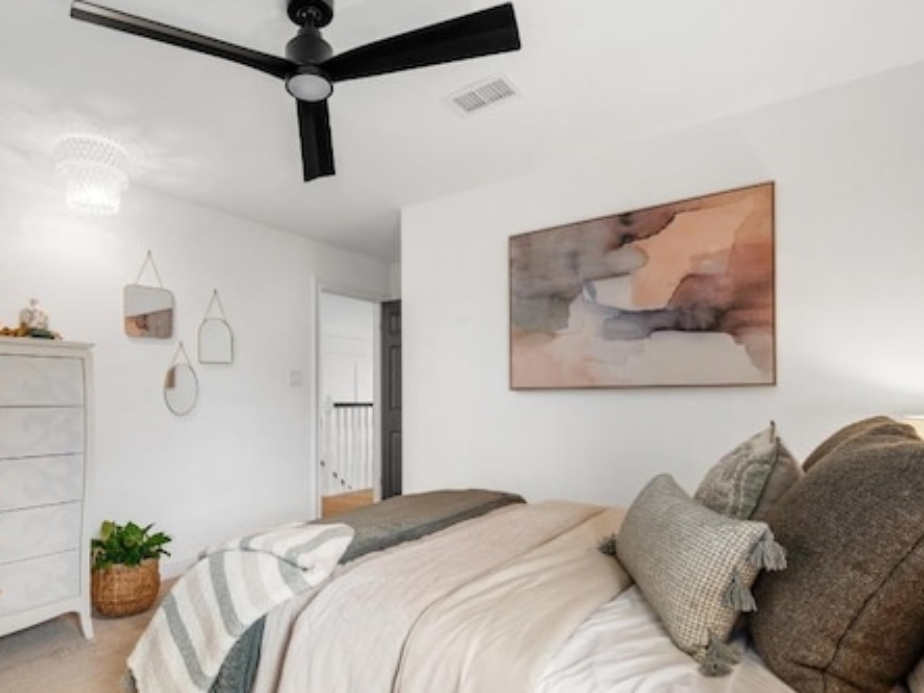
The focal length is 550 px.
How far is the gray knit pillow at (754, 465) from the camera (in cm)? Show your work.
Endpoints: (774, 423), (705, 507)
Physical span ≈ 26.3 cm
Span in the image = √((774 − 705)² + (507 − 423)²) = 109 px
Distance = focal length × physical span / span in the image = 550 × 26.3 / 109 = 132.7 cm
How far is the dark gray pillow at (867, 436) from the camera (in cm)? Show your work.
Endpoints: (801, 464), (916, 431)
Physical span ≈ 32.5 cm
Span in the image = √((916 − 801)² + (464 − 431)²) = 120 px
Distance = focal length × physical span / span in the image = 550 × 32.5 / 120 = 149.0 cm
